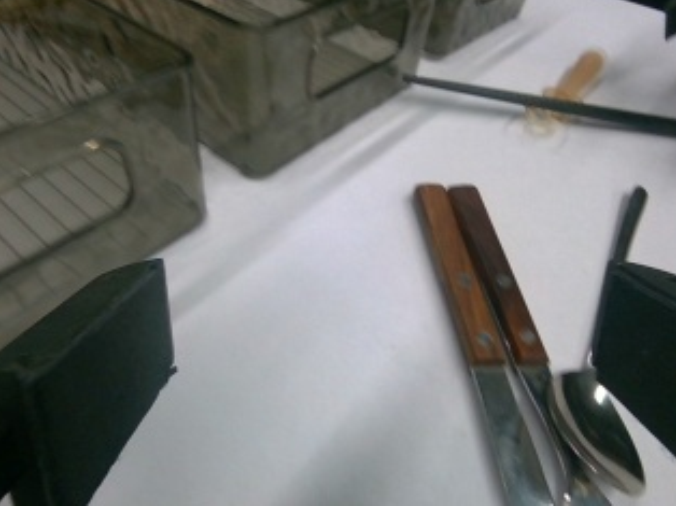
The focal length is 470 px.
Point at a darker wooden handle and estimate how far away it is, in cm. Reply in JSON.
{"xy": [481, 242], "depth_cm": 20.9}
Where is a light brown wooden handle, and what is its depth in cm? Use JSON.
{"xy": [470, 306], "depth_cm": 18.5}
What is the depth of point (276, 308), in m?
0.19
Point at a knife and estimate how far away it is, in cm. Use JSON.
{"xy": [517, 476], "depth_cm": 14.8}
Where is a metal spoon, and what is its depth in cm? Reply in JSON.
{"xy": [584, 412], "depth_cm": 15.5}
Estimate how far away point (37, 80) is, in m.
0.27
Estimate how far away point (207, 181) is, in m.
0.23
